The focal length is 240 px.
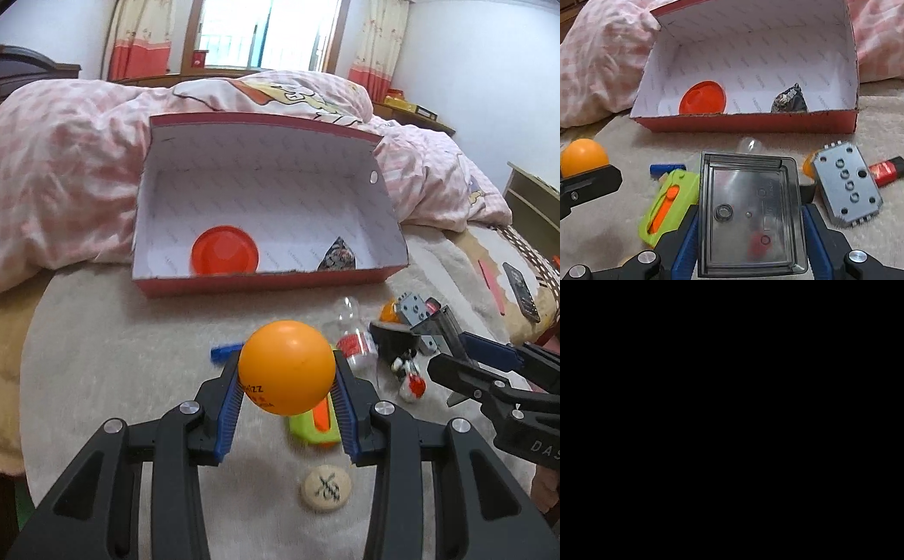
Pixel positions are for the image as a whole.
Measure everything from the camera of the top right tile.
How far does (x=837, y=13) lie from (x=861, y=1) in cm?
4.5

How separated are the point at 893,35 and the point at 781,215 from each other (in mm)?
273

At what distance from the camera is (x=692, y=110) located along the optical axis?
1.015 ft

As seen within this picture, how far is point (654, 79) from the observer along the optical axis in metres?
0.354

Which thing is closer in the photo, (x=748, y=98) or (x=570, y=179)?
(x=570, y=179)

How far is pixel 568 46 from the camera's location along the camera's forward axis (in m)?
0.427

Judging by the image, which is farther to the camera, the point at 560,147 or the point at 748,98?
the point at 560,147

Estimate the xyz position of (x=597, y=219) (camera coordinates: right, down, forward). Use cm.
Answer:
(-16.2, 9.1, 24.8)

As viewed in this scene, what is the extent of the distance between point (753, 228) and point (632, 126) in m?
0.331

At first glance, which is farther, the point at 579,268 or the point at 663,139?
the point at 663,139

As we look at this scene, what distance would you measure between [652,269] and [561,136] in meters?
0.580

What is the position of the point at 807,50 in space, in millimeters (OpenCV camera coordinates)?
(98, -118, 294)

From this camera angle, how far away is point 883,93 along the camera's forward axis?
265 millimetres

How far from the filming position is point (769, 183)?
126 mm

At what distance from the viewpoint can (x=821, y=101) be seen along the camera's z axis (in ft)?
0.864

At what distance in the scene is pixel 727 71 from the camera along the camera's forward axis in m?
0.333

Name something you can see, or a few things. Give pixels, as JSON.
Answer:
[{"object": "smoky transparent plastic case", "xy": [752, 214]}]

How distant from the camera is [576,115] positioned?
42.9 centimetres
